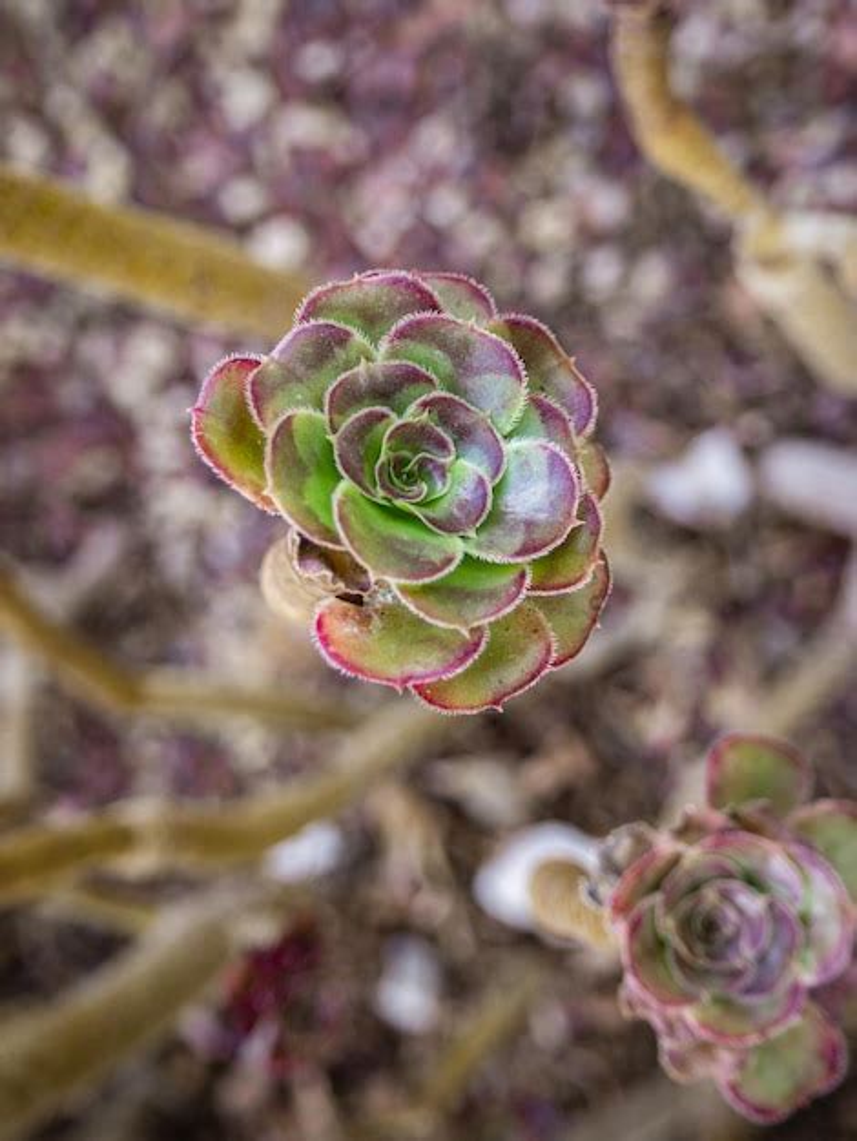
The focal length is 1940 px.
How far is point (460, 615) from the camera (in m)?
0.359
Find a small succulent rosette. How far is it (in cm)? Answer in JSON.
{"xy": [423, 483], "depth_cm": 36.3}
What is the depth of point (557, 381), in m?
0.389
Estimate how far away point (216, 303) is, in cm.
55.4
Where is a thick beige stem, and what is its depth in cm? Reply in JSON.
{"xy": [567, 906], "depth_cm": 47.1}
